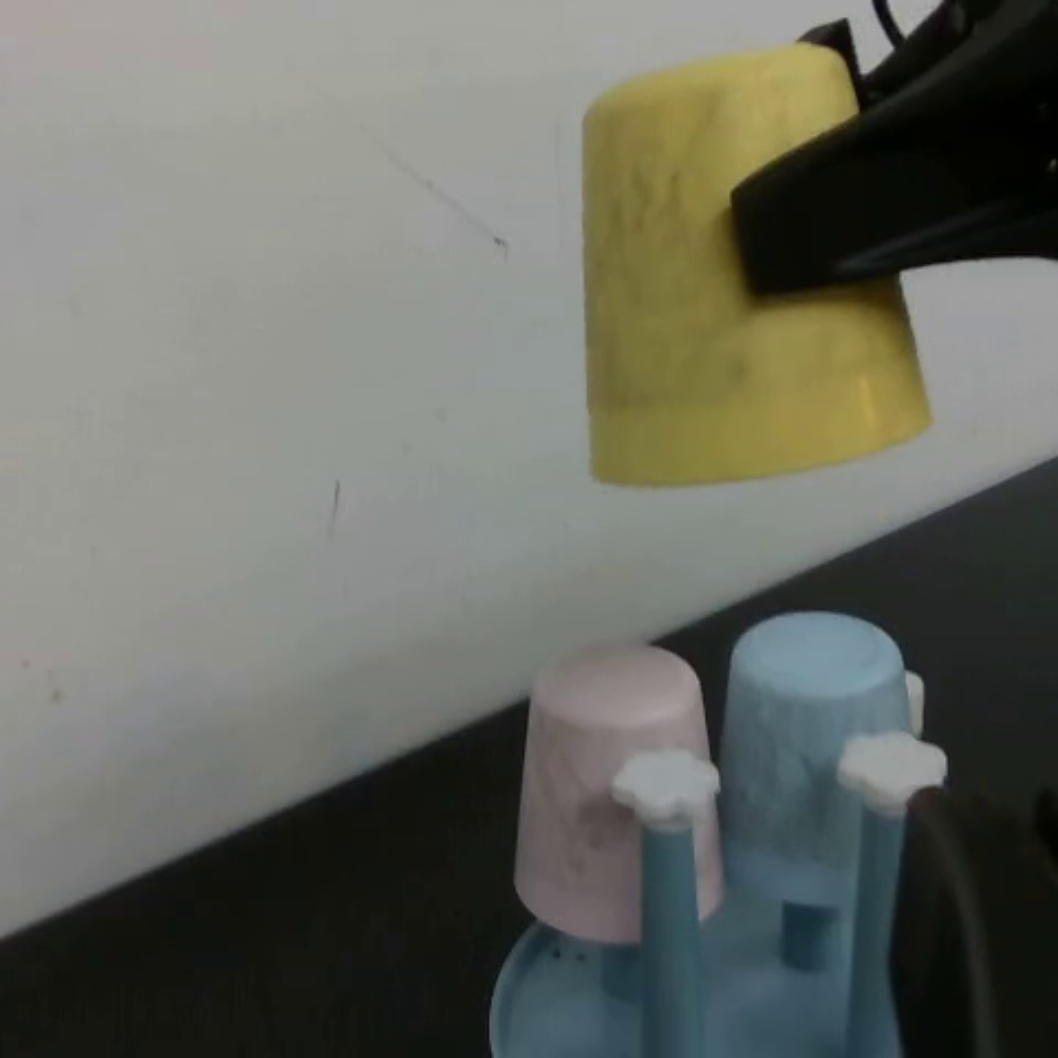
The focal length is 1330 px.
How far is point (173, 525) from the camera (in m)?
0.583
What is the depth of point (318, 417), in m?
0.613
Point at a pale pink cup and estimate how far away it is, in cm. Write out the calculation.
Pixel: (613, 704)
Opposite edges: (600, 942), (626, 645)
Size in the image = √((626 − 600)² + (942 − 645)²) = 298 px
Real size ≈ 9.6 cm
Depth = focal length × real size / size in the image = 1330 × 9.6 / 298 = 42.8 cm
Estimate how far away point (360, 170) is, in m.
0.591
